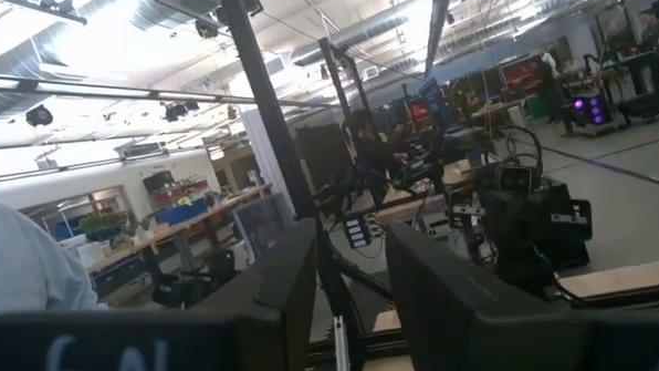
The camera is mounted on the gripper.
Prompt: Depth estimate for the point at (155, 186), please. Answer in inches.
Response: 186.7 in

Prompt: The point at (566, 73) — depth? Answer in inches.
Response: 191.1 in

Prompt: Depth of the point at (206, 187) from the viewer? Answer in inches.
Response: 194.5 in

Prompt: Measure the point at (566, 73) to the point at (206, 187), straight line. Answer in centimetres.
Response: 517.4 cm

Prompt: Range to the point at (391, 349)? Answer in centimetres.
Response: 77.6 cm

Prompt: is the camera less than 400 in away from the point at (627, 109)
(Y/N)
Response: Y

